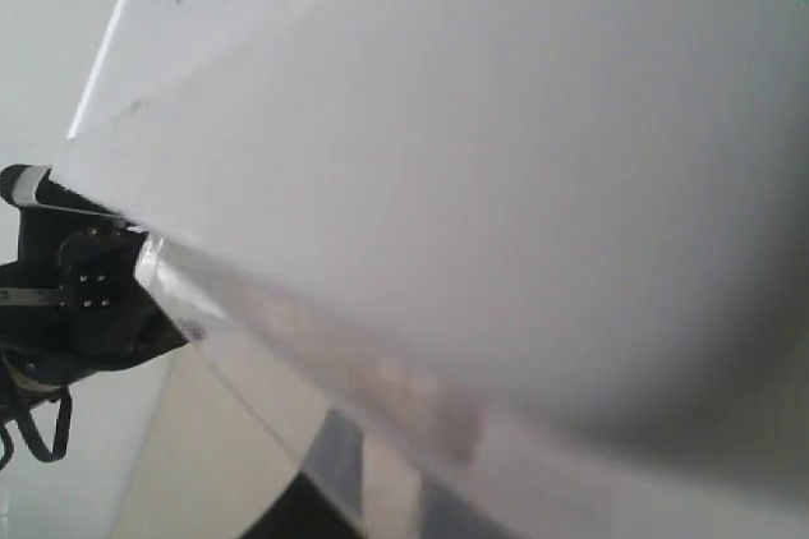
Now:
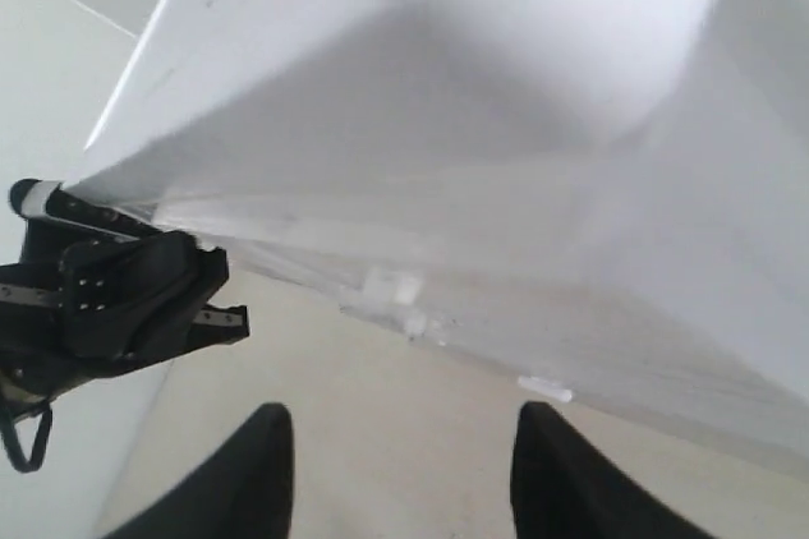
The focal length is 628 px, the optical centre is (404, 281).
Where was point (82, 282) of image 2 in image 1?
[83, 279]
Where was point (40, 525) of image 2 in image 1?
[76, 484]
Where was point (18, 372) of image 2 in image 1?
[29, 365]
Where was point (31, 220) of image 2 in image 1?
[23, 208]
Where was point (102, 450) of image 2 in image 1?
[130, 409]
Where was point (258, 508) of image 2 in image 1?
on the gripper
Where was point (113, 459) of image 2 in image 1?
[141, 417]
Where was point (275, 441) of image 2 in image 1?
on the gripper
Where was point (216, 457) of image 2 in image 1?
on the gripper
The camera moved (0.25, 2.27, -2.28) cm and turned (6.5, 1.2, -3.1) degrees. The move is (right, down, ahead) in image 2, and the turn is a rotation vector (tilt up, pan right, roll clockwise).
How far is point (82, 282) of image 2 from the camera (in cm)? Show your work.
Same point in image 1: (83, 279)
Lens distortion: small
Corrected for the turn = (83, 279) rotated by (-6.5, -1.2, 3.1) degrees = (63, 333)
Disparity in y = 333 - 282 = 51 px
Pixels from centre = 333 - 281 = 52 px
Depth = (focal length · move down - pixels from centre · move ahead) / disparity = (628 · 2.27 - 52 · (-2.28)) / 51 = (1425.56 - (-118.56)) / 51 = 1544.12 / 51 = 30.3 cm
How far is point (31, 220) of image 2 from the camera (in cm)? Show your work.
Same point in image 1: (23, 208)
Lens distortion: small
Corrected for the turn = (23, 208) rotated by (-6.5, -1.2, 3.1) degrees = (11, 258)
Disparity in y = 258 - 220 = 38 px
Pixels from centre = 258 - 281 = -23 px
Depth = (focal length · move down - pixels from centre · move ahead) / disparity = (628 · 2.27 - (-23) · (-2.28)) / 38 = (1425.56 - 52.44) / 38 = 1373.12 / 38 = 36.1 cm
